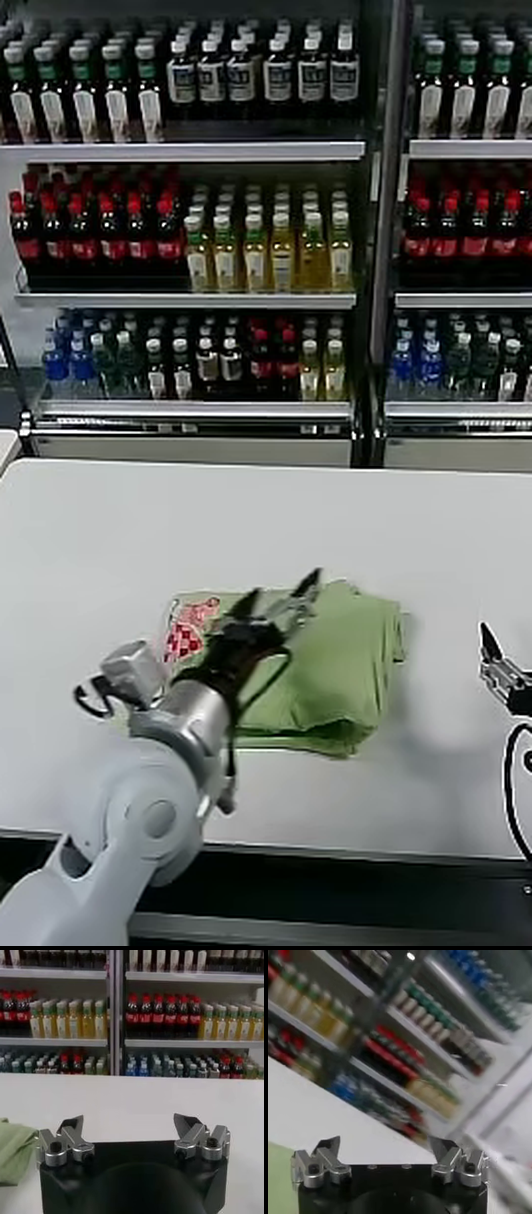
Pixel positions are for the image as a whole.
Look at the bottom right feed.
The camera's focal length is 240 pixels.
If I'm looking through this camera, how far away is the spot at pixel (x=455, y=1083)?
192.9 cm

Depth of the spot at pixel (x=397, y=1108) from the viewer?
164.4 cm

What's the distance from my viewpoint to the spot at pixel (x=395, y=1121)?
157.7 cm

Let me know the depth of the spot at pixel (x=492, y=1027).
160.2 cm

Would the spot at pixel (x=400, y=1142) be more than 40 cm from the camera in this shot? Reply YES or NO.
YES

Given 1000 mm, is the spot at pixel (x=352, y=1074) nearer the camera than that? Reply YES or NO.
NO

